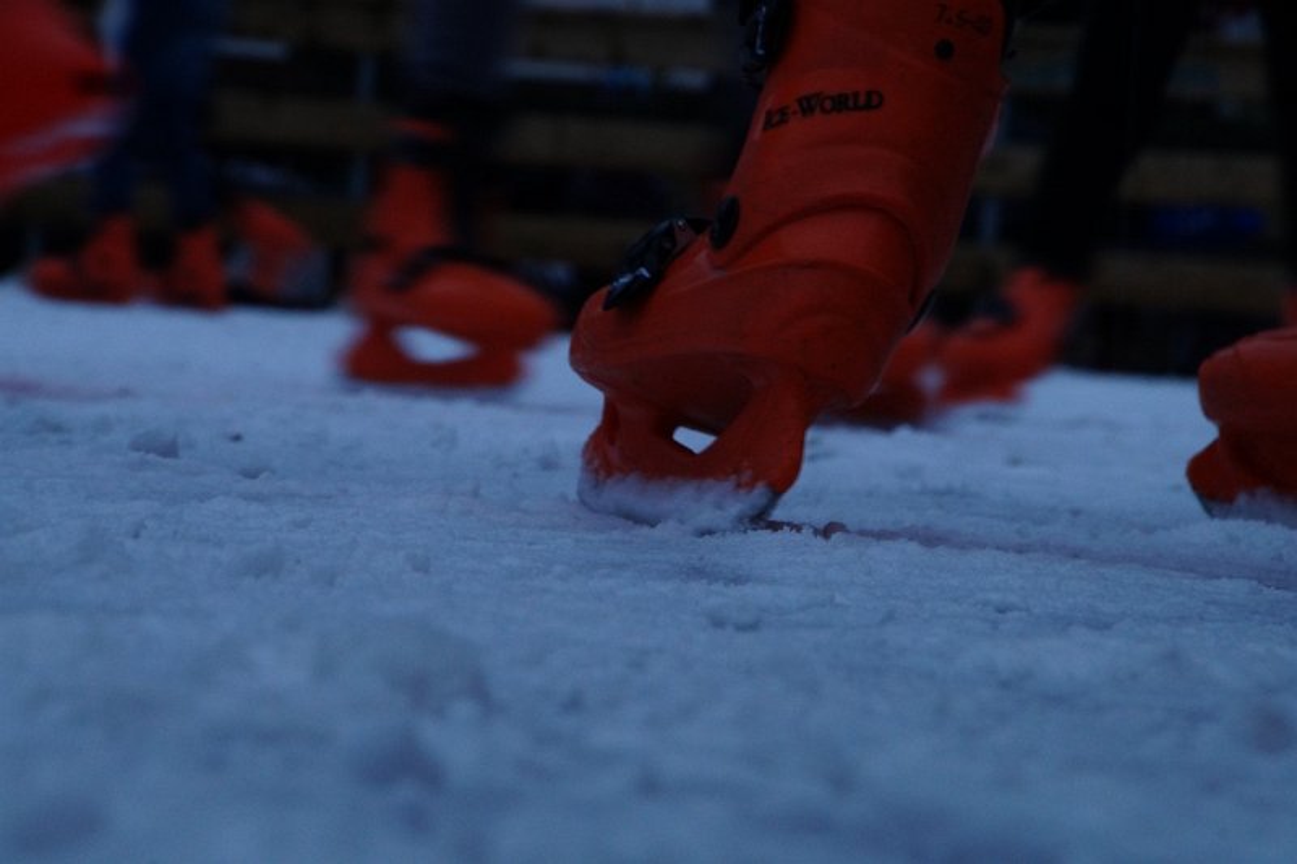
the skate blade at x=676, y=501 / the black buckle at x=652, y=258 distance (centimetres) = 14
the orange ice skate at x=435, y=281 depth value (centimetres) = 183
